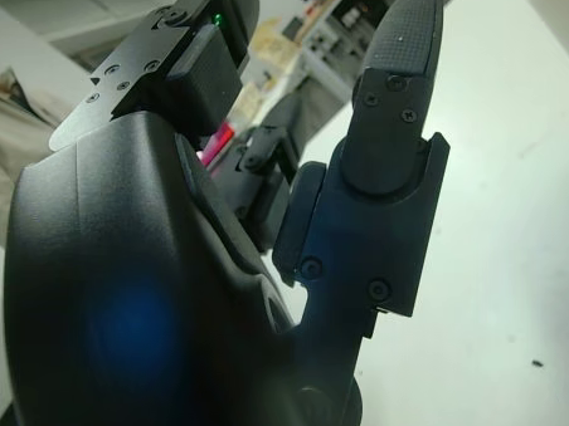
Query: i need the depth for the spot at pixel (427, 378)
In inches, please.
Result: 7.9 in
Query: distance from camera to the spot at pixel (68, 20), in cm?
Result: 297.5 cm
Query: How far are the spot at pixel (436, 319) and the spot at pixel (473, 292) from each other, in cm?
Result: 2.7 cm
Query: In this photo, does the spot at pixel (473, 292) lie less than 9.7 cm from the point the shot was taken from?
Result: nope
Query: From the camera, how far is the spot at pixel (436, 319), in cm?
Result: 22.0 cm
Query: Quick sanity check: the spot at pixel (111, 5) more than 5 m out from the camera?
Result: nope
